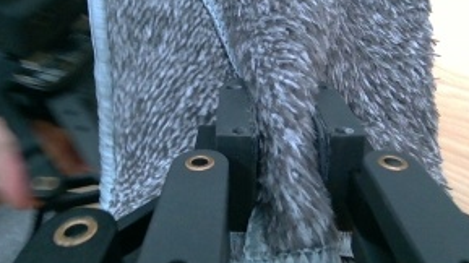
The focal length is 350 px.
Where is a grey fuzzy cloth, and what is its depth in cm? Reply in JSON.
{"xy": [276, 4], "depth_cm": 11.1}
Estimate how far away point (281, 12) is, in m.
0.108
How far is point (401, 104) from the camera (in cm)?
12.3
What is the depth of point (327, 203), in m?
0.081
